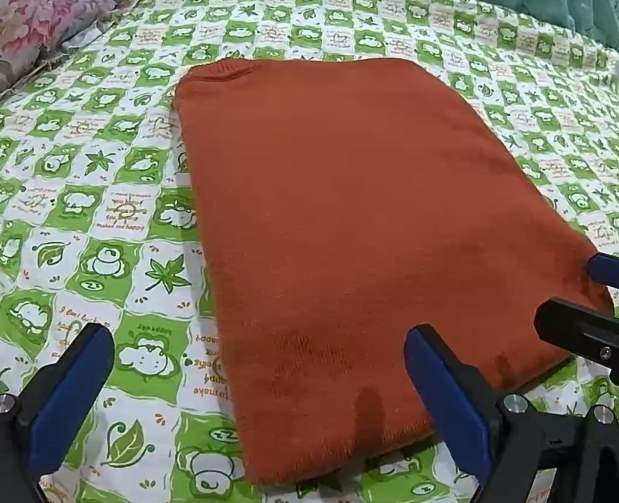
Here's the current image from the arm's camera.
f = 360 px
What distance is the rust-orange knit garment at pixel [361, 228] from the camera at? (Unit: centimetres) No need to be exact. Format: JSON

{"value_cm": 18}

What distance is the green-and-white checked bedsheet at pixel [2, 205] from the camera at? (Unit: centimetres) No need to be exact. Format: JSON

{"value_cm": 20}

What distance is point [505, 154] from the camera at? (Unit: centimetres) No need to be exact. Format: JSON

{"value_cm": 24}

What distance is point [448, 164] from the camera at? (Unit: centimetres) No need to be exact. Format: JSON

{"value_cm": 22}

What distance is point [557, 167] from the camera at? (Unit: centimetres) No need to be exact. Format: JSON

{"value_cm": 32}

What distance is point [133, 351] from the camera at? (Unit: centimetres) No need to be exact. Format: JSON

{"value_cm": 16}

